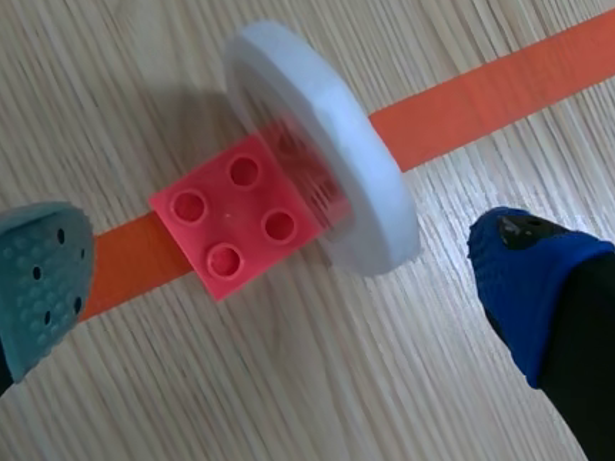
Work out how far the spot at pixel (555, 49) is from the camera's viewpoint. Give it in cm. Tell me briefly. Close to 18.6 cm.
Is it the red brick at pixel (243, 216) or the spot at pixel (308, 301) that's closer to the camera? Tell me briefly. The red brick at pixel (243, 216), it seems.
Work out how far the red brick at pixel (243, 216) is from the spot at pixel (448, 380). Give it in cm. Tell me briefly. Around 8.8 cm, point to point.
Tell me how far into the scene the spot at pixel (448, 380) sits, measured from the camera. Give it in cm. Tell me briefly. Somewhere near 18.2 cm.
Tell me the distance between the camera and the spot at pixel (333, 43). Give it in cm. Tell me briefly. Looks like 17.6 cm.
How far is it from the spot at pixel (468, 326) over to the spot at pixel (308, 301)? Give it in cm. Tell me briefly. Close to 5.4 cm.
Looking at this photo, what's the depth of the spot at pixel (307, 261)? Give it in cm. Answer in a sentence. It's roughly 17.6 cm from the lens.
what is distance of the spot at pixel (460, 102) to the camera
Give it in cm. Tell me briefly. Depth: 18.1 cm.
